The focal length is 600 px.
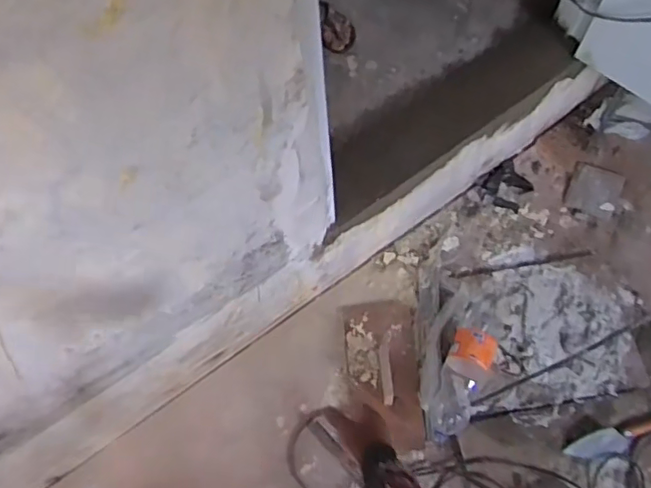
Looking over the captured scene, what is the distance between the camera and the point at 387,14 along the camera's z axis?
64.94 inches

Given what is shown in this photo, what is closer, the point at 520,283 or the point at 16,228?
the point at 16,228

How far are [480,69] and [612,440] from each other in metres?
1.100

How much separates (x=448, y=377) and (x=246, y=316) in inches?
21.75

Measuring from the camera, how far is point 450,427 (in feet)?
4.988

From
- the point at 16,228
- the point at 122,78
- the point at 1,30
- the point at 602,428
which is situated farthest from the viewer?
the point at 602,428

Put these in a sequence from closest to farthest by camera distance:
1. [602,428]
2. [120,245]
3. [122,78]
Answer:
[122,78]
[120,245]
[602,428]

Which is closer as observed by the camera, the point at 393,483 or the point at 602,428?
the point at 393,483

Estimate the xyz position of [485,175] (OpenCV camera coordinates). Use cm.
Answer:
(47.3, -20.2, 177.6)

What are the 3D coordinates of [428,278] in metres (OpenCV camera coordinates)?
(0.290, 0.097, 1.693)

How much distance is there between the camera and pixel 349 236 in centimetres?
148.9

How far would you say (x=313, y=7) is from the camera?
0.755 meters

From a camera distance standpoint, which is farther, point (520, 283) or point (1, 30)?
point (520, 283)

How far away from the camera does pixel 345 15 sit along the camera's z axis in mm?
1665

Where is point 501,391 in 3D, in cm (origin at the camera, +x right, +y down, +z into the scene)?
(48.2, 40.4, 164.8)

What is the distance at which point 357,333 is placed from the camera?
64.24 inches

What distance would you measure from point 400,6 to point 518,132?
47.9 cm

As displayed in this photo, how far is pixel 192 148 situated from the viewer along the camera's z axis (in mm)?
824

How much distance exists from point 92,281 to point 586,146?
1495 millimetres

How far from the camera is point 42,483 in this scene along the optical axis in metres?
1.425

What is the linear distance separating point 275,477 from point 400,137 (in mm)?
928

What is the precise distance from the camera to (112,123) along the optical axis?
70.7cm

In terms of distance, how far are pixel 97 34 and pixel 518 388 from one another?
1447mm
